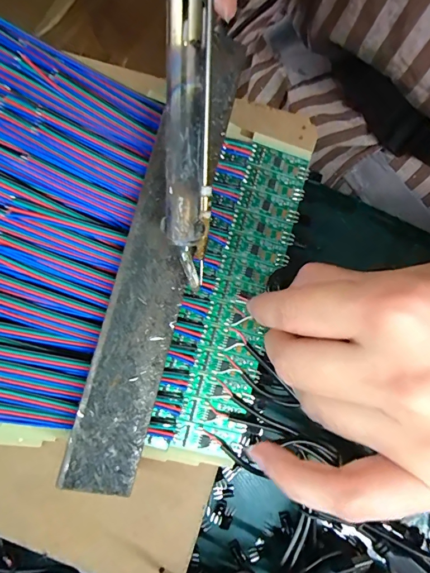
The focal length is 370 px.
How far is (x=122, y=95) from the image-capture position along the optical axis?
176 mm

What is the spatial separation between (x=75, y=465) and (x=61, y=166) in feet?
0.414

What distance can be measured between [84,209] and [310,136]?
0.414 feet

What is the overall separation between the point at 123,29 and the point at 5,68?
0.517 metres

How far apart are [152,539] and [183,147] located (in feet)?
0.585

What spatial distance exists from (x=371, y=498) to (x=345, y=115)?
9.41 inches

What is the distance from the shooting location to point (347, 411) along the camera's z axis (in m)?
0.121

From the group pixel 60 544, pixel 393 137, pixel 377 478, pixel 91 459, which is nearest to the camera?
pixel 377 478

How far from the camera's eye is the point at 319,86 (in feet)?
0.871

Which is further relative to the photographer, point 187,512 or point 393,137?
point 393,137

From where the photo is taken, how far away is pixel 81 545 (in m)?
0.179

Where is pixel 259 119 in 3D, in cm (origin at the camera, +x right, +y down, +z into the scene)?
(2.5, -9.2, 20.6)

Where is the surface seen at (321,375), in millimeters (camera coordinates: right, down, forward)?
(35, 29, 122)

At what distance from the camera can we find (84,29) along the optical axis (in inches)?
20.22

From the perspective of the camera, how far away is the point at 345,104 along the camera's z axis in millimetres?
261

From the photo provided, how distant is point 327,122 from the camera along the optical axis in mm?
261

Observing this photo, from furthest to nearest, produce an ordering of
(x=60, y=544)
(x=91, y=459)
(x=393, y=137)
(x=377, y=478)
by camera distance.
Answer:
(x=393, y=137), (x=60, y=544), (x=91, y=459), (x=377, y=478)

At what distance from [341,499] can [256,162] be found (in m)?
0.155

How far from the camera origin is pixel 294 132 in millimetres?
206

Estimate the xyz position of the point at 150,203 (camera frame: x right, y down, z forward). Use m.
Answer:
(-0.028, -0.037, 0.165)

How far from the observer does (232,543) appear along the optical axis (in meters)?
0.207

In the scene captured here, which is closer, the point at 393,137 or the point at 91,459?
the point at 91,459

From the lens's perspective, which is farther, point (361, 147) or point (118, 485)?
point (361, 147)
